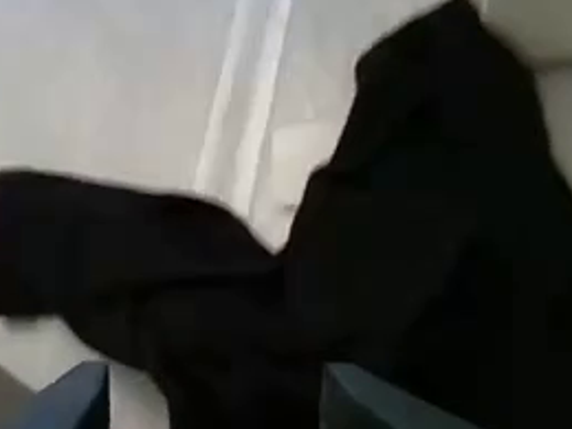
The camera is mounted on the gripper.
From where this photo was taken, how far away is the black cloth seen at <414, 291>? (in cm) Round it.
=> 30 cm
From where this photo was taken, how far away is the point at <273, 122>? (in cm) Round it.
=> 40 cm
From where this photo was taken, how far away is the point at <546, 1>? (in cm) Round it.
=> 35 cm
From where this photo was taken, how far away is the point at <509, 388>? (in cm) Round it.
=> 29 cm
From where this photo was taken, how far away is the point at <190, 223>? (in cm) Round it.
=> 35 cm
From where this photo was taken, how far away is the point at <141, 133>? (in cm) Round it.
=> 40 cm
